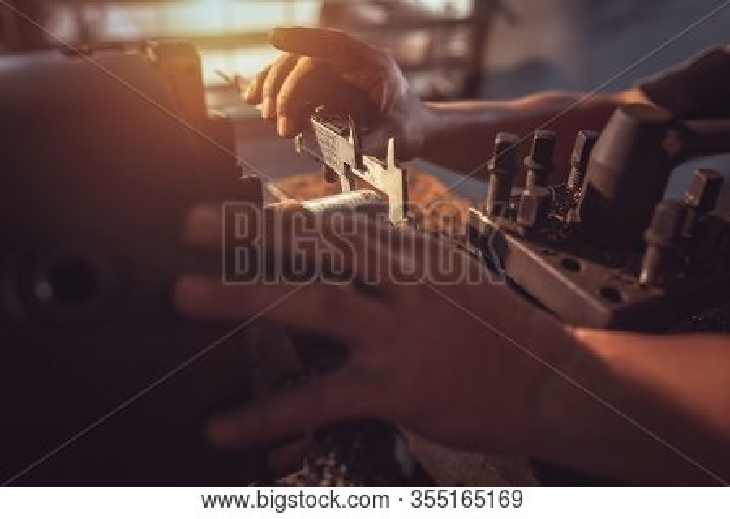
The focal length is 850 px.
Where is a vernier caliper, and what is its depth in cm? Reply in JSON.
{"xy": [354, 164], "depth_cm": 69.8}
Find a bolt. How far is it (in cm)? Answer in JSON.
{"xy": [662, 239], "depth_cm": 54.4}
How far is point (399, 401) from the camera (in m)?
0.516
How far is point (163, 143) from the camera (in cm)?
48.5
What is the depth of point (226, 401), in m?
0.518
